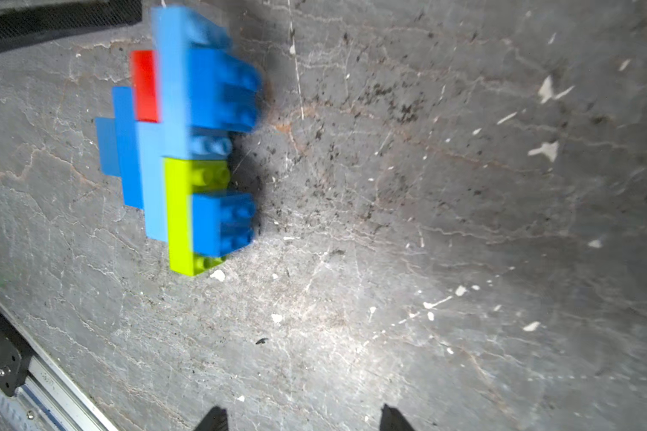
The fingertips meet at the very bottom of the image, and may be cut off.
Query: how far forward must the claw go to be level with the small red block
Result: 102 mm
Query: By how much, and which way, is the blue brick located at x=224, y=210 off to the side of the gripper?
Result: Left by 45 mm
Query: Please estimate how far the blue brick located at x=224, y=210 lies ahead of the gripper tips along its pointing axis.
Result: 83 mm
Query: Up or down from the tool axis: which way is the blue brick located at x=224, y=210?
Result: Up
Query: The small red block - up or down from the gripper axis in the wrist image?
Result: Up
